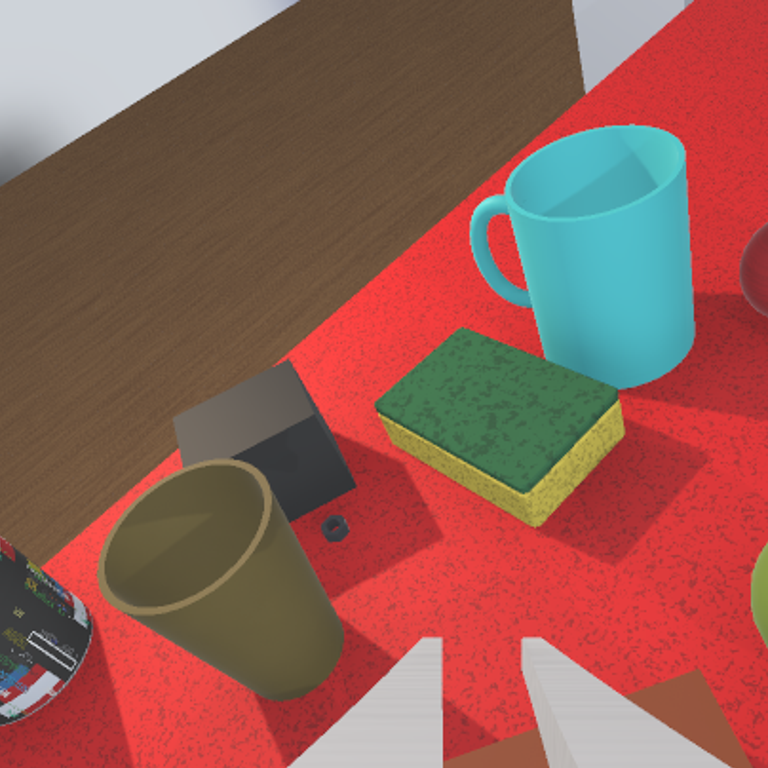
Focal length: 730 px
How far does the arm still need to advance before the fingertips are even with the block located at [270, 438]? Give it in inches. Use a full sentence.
In the pointing direction, the distance still to close between the jaws and the block located at [270, 438] is 7.8 inches.
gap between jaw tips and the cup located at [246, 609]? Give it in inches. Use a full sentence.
The straight-line distance between the gripper tips and the cup located at [246, 609] is 5.1 inches.
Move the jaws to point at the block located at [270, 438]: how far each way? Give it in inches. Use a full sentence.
To center the block located at [270, 438] on the tool axis, the gripper moves 3.7 inches left and 1.6 inches up.
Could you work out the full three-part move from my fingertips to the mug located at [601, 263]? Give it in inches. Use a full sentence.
Expressed in the hand's own frame, the displacement to the mug located at [601, 263] is 2.6 inches right, 4.9 inches up and 7.1 inches forward.
